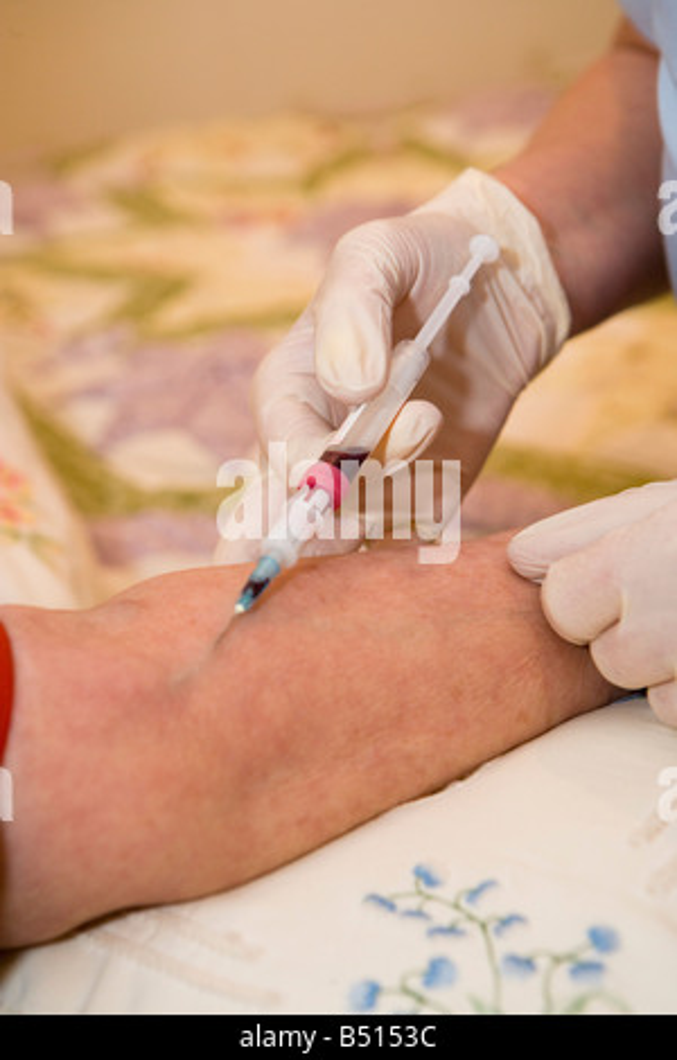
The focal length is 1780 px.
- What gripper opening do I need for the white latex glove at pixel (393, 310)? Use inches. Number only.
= 3.6
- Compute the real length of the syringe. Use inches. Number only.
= 5.6
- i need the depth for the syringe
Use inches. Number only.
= 22.8
